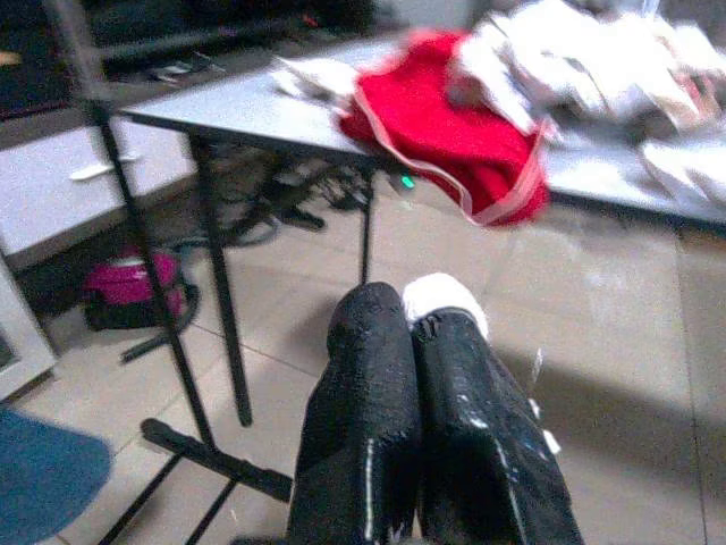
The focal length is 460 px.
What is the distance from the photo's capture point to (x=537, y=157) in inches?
16.56

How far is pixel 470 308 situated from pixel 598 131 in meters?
0.522

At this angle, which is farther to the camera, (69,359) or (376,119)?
(69,359)

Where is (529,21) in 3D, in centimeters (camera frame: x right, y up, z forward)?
(17.3, 26.9, 49.2)

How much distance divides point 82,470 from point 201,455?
52.4 centimetres

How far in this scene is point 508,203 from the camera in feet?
1.331

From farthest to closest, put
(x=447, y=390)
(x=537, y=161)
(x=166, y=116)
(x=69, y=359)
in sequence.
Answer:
1. (x=69, y=359)
2. (x=166, y=116)
3. (x=537, y=161)
4. (x=447, y=390)

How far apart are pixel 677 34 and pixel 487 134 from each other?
0.297m

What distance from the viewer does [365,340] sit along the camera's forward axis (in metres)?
0.072

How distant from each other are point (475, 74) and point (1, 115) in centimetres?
92.6

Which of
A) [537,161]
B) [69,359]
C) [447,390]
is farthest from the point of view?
[69,359]

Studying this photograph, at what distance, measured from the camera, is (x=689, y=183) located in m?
0.400

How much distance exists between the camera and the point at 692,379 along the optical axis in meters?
1.147

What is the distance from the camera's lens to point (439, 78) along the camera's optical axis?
0.547m

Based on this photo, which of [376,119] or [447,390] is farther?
[376,119]

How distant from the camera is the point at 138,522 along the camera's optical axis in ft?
2.694

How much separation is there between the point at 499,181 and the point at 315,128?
0.855 feet

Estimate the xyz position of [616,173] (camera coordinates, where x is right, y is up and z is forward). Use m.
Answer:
(0.248, 0.099, 0.457)

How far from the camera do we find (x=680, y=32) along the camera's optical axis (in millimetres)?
541

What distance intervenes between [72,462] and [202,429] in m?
0.467

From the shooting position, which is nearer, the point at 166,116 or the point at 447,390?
the point at 447,390

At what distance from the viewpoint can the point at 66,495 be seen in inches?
16.37

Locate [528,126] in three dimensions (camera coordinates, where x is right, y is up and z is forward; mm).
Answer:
(161, 146, 463)
